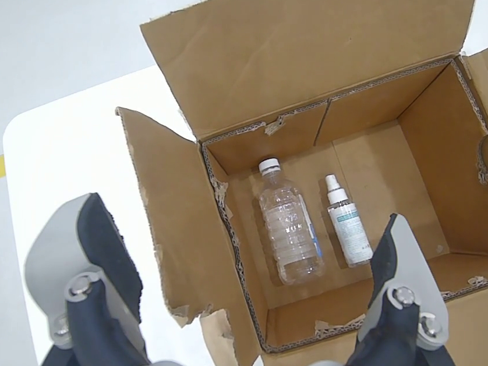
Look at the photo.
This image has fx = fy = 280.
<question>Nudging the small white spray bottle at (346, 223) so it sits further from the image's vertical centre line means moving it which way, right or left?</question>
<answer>right</answer>
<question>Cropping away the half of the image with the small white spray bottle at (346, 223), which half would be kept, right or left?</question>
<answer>left</answer>
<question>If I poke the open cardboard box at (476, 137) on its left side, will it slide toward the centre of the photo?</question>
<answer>no</answer>
